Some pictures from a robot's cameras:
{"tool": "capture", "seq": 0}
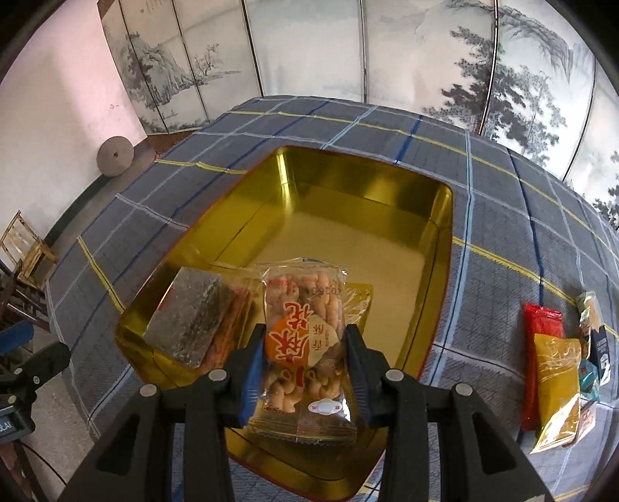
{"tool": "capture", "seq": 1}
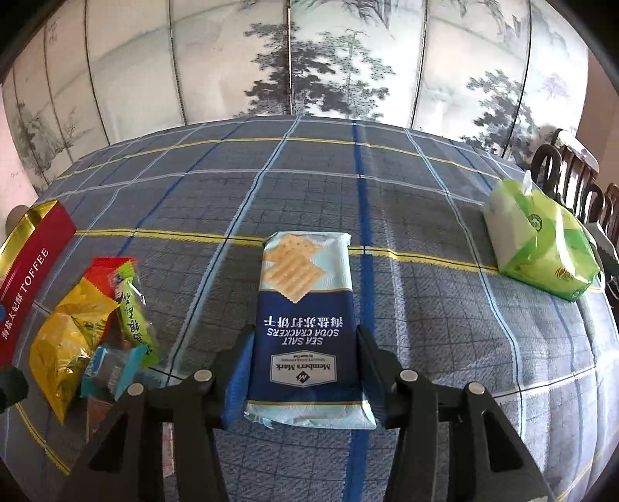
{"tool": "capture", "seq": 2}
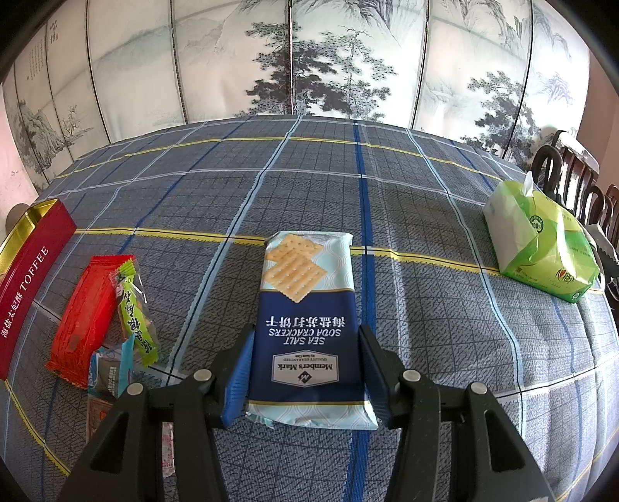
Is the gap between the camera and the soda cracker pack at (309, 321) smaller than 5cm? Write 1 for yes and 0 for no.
0
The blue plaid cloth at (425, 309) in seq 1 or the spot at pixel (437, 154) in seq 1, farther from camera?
the spot at pixel (437, 154) in seq 1
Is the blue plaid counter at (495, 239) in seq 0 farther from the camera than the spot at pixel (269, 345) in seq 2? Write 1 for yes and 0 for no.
1
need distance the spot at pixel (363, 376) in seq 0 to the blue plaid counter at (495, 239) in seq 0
approx. 22.3cm
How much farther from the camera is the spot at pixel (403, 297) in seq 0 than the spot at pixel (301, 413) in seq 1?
8.1cm
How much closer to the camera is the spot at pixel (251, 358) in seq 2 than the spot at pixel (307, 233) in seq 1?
5.3cm
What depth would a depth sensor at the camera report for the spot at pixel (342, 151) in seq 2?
approx. 28.4cm
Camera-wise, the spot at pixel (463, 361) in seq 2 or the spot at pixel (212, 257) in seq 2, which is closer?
the spot at pixel (463, 361) in seq 2
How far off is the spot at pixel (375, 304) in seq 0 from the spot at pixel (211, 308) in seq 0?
approx. 11.4cm
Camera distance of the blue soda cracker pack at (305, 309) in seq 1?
approx. 11.9cm
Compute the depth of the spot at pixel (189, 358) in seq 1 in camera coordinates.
approx. 11.6cm
